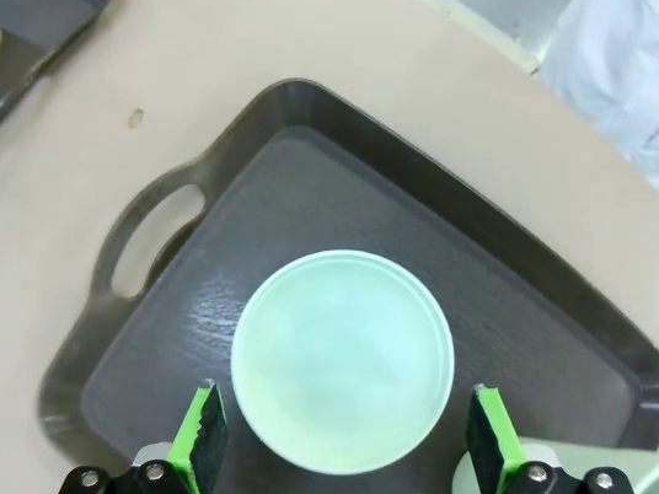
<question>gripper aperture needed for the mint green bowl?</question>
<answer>115 millimetres.</answer>
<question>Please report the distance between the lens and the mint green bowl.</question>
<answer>232 millimetres.</answer>
